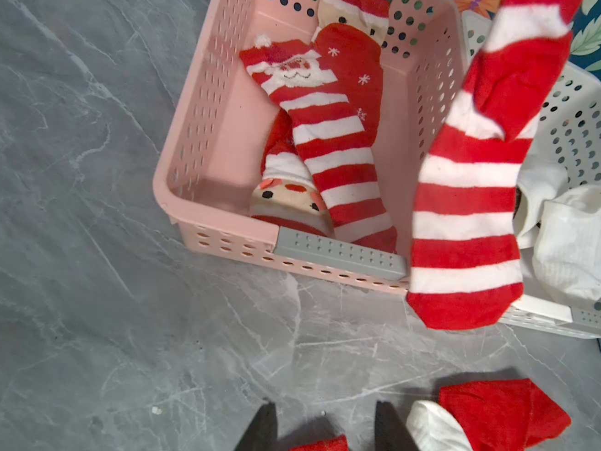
[request] quick q: the spot at <593, 323> farther from cam than the spot at <258, 111>? (Y/N)
[reply] N
[request] Estimate the camera's range to the spot at <4, 245>.
[reply] 21.2 centimeters
[request] nearer the camera? the spot at <279, 325> or the spot at <539, 295>
[reply] The spot at <279, 325>
[request] Would the spot at <296, 192> be more than 10 centimeters from the camera in this shot? (Y/N)
[reply] Y
